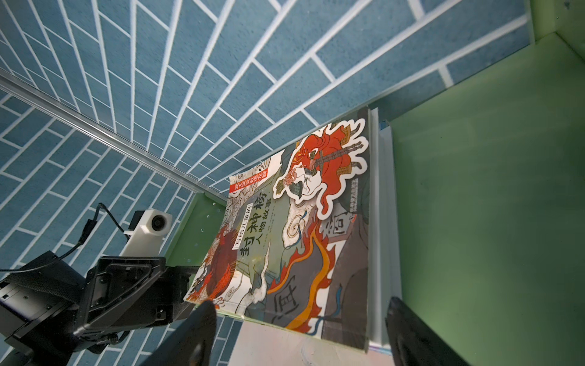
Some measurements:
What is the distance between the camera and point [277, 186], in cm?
24.1
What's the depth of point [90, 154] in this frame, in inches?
22.3
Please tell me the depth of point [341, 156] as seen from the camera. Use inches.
7.2
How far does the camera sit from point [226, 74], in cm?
27.5
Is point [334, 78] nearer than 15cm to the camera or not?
no
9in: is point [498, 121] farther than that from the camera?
no
